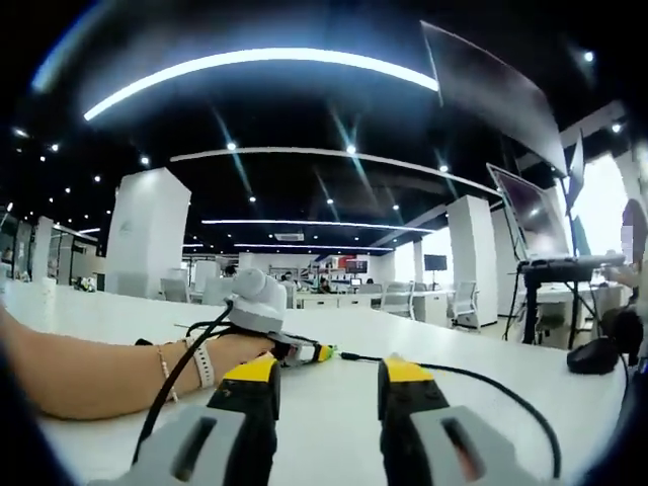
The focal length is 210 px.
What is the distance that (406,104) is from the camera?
76.75 inches

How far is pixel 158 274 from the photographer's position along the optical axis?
2.369 metres

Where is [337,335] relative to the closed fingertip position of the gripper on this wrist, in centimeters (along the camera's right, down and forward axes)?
(1.6, 13.5, 37.4)

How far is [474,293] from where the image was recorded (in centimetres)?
265.6

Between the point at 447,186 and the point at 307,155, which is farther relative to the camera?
the point at 447,186

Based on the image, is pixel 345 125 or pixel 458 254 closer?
pixel 345 125

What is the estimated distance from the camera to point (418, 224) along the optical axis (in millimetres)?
5437

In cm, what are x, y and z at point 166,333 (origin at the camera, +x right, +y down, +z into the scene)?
(-36.8, 17.3, 36.7)

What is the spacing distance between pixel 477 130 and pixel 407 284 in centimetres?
245.5

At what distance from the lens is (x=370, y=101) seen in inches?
78.63

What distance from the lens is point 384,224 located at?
5535 mm

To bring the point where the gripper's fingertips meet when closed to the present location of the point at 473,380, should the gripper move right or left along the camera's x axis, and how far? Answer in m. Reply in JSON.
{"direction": "right", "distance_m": 0.164}

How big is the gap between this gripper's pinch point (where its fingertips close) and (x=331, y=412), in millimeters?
95

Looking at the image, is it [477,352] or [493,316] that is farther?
[493,316]

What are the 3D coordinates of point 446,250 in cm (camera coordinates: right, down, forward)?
(332.3, -22.2, 528.7)

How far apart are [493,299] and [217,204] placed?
627.7cm

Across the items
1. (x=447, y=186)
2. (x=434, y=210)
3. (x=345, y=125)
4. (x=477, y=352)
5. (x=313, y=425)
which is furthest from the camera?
(x=434, y=210)

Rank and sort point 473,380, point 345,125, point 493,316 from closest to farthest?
point 473,380
point 345,125
point 493,316

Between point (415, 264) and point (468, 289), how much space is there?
301.5 cm

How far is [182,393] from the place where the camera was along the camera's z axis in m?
0.151

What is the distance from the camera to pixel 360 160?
3.190m

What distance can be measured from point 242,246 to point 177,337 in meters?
5.352

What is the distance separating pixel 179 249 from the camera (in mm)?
3027

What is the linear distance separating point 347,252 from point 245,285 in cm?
543.5

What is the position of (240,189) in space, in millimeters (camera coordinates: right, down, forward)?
(-1781, -1423, 4003)

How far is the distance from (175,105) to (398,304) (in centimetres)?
389.0

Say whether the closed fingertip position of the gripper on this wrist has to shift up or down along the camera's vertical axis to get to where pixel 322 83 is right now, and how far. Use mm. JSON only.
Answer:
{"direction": "up", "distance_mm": 1976}
